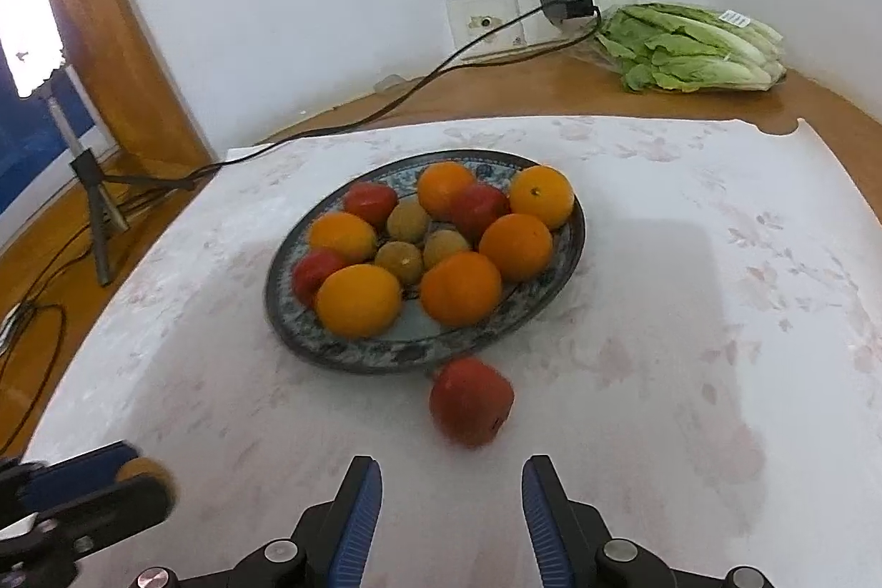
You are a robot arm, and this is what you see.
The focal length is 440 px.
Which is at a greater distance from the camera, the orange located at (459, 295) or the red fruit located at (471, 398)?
The orange.
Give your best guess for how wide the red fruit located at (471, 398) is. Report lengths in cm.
2.9 cm.
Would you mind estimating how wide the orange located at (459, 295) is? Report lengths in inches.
1.4 in.
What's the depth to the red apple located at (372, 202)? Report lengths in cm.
23.8 cm.
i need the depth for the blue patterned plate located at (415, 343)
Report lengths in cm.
20.0 cm.
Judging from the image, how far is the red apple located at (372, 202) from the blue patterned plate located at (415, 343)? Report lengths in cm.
9.5 cm.
